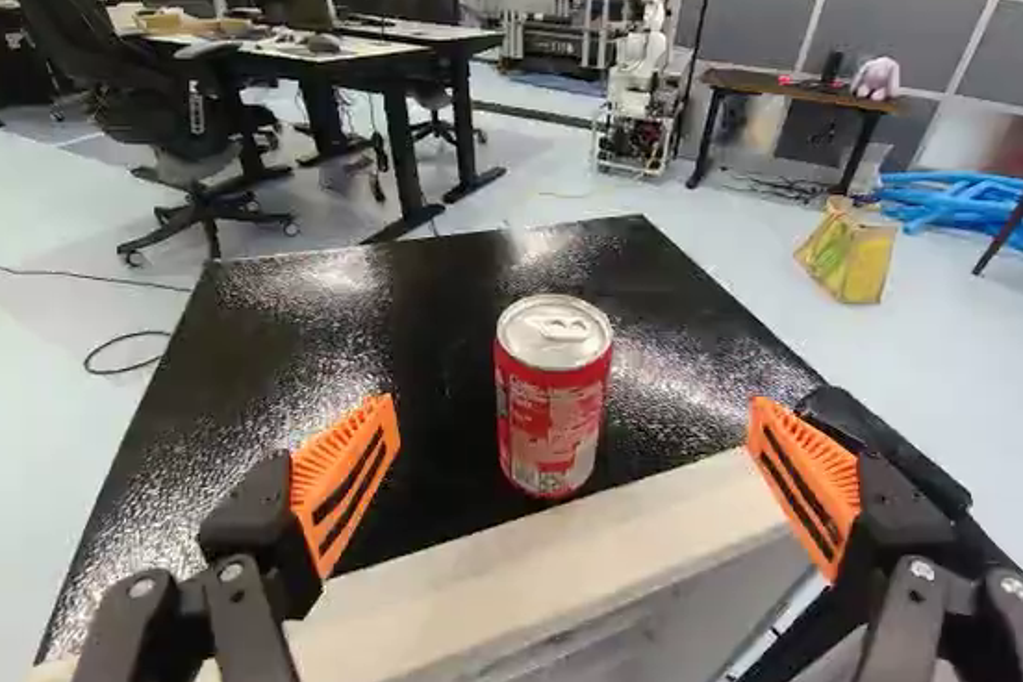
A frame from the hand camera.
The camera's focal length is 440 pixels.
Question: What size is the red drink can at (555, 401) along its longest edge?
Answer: approx. 114 mm

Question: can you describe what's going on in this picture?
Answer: a gripper with two orange-padded fingers is reaching toward a drink can on a shiny black surface. behind it is a room with a pale floor, desks, an office chair and some equipment. there's also a yellow bag and a pile of blue tube-like things off to the right.

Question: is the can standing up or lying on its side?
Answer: standing upright

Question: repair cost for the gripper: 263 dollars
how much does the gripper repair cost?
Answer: the gripper repair costs 263 dollars.

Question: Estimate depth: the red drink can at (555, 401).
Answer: approx. 197 mm

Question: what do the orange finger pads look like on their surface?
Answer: they have ridges along the edge and dark stripes down the face.

